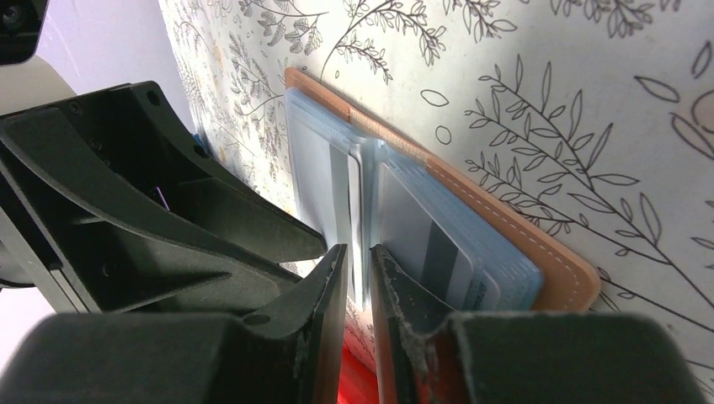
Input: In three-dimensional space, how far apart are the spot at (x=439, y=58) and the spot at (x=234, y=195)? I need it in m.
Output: ~0.121 m
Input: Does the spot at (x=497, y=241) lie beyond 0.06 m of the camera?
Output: yes
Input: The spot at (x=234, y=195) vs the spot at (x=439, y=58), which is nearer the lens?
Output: the spot at (x=439, y=58)
